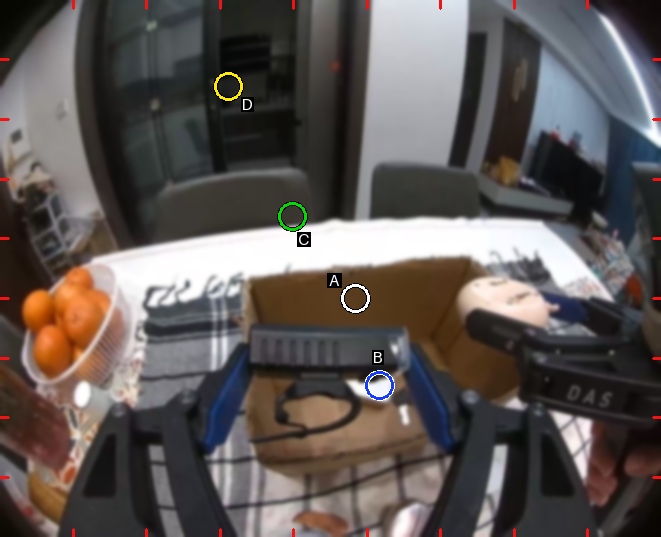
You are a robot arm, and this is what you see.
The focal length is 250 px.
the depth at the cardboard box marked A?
about 0.24 m
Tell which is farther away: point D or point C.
point D
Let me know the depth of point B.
about 0.26 m
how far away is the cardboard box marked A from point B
about 0.11 m
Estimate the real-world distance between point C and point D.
about 3.12 m
